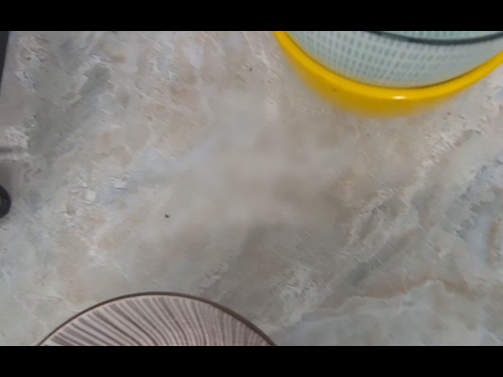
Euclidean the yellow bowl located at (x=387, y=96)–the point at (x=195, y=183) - 0.106 metres
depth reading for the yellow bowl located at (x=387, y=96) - 0.151 metres
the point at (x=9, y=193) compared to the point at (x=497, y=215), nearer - The point at (x=497, y=215)
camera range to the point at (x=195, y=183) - 0.216 metres
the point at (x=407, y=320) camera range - 0.186 metres
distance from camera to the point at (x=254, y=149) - 0.217 metres
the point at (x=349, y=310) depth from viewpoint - 0.190 metres
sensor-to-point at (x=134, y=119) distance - 0.230 metres
